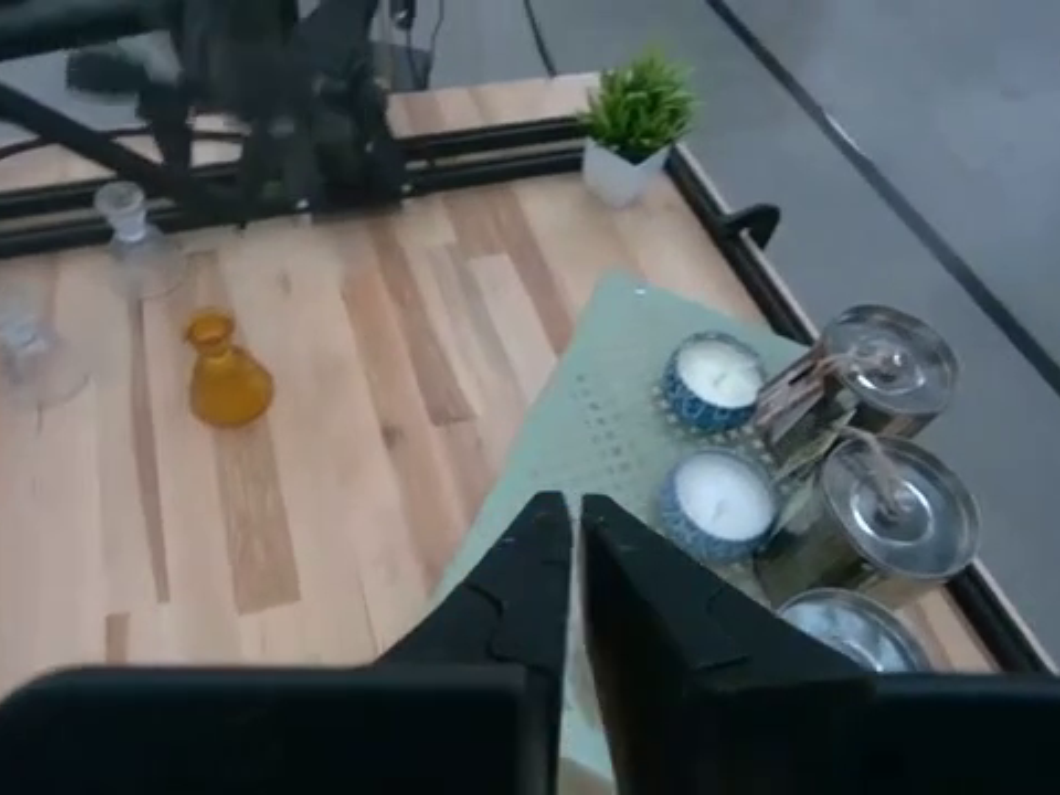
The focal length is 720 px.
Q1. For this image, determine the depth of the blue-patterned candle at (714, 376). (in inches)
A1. That's 17.3 in.

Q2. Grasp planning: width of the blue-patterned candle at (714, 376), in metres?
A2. Probably around 0.057 m.

